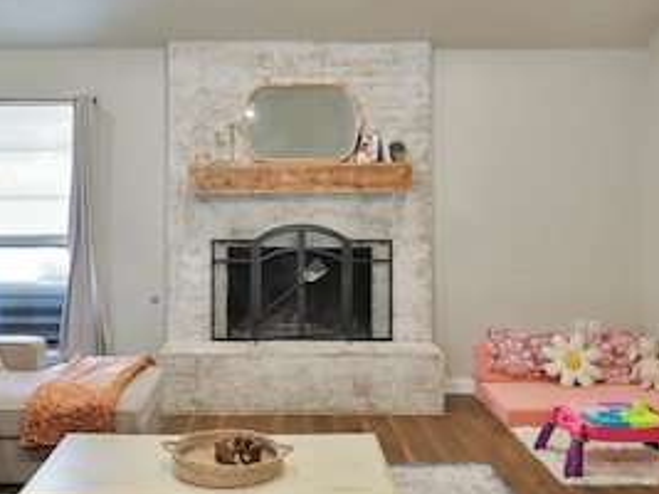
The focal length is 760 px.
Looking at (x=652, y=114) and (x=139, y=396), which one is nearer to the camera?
(x=139, y=396)

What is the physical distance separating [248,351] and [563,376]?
210 centimetres

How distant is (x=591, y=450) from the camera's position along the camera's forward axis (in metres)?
4.31

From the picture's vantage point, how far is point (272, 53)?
5275 mm

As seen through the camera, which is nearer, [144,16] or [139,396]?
[139,396]

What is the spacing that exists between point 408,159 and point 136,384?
253 cm

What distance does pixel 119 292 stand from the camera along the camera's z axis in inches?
216

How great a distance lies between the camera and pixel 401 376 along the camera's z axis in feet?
16.7

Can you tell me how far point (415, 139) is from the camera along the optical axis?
537 centimetres

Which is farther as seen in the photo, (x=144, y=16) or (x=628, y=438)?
(x=144, y=16)

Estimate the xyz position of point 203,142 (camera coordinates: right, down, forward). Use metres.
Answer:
(-0.90, -0.75, 5.31)

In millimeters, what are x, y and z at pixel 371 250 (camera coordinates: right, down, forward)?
(287, 9, 5429)

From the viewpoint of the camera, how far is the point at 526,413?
474 centimetres

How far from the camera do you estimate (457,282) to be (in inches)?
219

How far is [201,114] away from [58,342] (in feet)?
6.37

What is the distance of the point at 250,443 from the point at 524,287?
3.21m

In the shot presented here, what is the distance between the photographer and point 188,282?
17.6ft

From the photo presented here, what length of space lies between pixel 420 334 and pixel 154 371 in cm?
206

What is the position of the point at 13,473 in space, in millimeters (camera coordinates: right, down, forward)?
(-1454, 1021, 3574)

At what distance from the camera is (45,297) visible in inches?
218

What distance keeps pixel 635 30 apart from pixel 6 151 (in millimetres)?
4557
